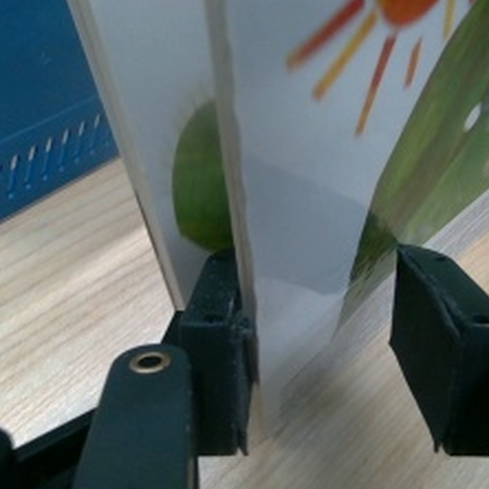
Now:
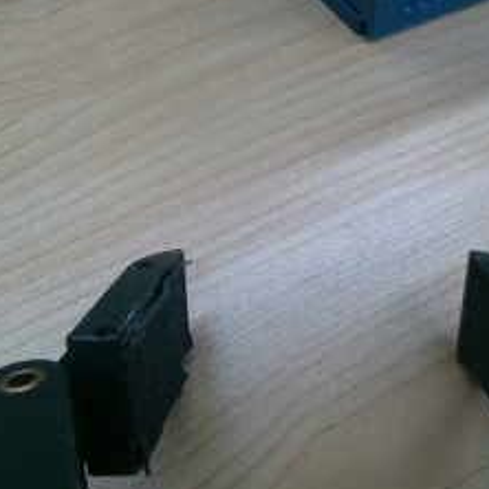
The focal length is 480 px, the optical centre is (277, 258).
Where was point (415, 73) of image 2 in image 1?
[22, 255]
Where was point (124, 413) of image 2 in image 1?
on the gripper
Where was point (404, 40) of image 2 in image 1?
[20, 221]
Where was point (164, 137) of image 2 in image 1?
out of view
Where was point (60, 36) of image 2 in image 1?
out of view
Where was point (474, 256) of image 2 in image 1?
on the gripper
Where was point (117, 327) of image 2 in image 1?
on the gripper
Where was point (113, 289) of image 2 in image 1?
on the gripper
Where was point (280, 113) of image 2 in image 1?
out of view
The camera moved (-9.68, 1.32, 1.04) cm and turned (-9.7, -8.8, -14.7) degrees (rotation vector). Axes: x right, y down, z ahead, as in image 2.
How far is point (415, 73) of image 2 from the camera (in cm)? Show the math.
In image 1: (22, 255)
Lens distortion: small
Without the rotation = (22, 255) rotated by (9.7, 8.8, 14.7) degrees = (123, 123)
Shift in x = 123 - 415 = -292 px
Pixels from centre = 123 - 277 = -154 px
Depth = (focal length · move right - pixels from centre · move ahead) / shift = (480 · (-9.68) - (-154) · 1.04) / (-292) = (-4646.4 - (-160.16)) / (-292) = -4486.24 / (-292) = 15.4 cm
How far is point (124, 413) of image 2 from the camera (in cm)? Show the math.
In image 1: it moves with the camera, so can't triangulate
Depth ≈ 6.8 cm
